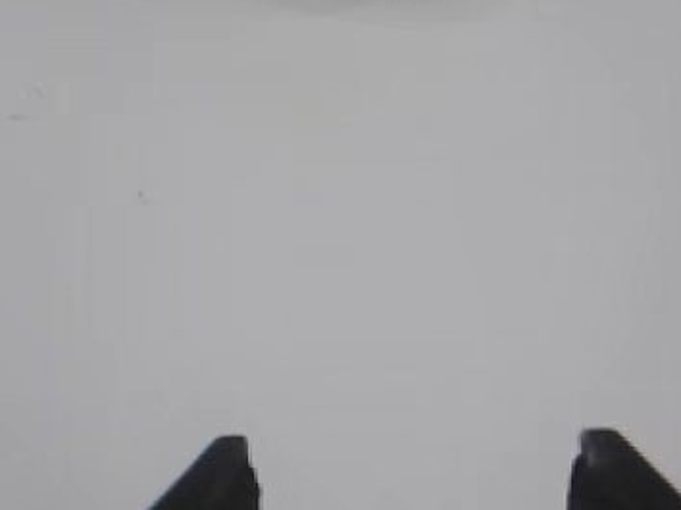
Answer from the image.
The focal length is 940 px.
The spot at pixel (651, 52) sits 19.7 in from the camera.
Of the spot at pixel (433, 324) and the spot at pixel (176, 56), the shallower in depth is the spot at pixel (433, 324).
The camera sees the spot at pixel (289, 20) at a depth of 20.6 in.
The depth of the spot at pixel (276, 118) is 18.7 in.
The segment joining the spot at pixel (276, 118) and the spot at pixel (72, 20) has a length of 5.3 in.
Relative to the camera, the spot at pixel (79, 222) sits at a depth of 17.2 in.
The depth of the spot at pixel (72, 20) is 20.6 in.
